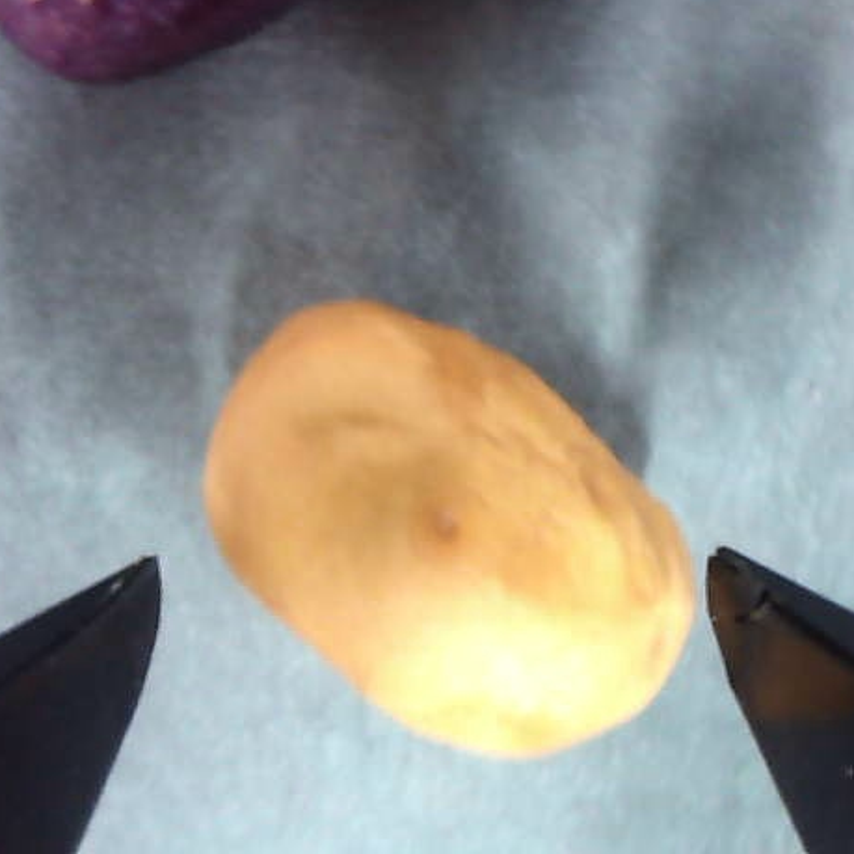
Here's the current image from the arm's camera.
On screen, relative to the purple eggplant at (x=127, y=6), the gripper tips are lower.
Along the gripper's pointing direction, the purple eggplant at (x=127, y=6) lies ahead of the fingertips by 1.7cm.
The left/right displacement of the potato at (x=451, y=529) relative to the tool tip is 0.2cm to the right.
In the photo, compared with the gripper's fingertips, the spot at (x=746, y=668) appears lower.
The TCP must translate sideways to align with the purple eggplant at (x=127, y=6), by 4.3cm to the left.
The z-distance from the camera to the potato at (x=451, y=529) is 12.2cm.
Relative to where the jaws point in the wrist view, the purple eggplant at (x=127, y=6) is 8.3cm up.
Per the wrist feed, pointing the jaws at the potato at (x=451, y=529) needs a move up.
